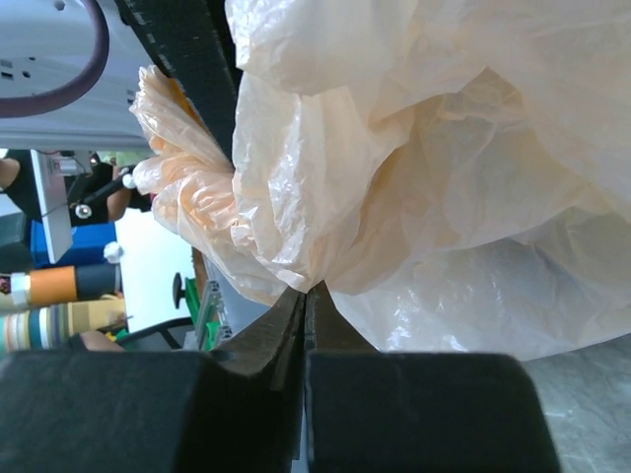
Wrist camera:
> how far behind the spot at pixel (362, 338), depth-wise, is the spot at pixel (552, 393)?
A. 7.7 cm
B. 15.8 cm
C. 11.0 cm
B
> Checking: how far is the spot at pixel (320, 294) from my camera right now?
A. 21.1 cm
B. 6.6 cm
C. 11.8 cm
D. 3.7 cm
C
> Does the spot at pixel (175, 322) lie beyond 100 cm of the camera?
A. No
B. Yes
B
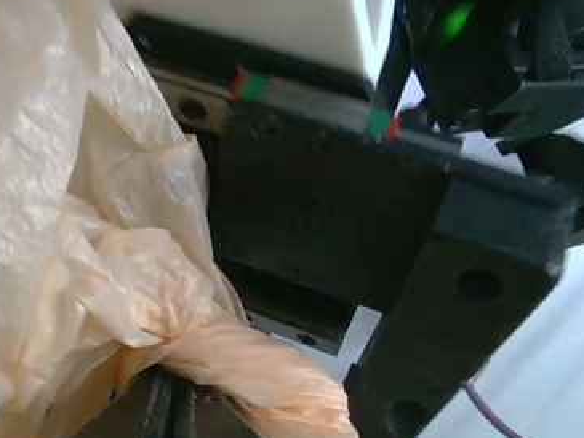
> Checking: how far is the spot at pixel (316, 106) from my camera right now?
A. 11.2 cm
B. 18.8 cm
A
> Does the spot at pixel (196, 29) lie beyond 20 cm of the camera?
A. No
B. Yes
A
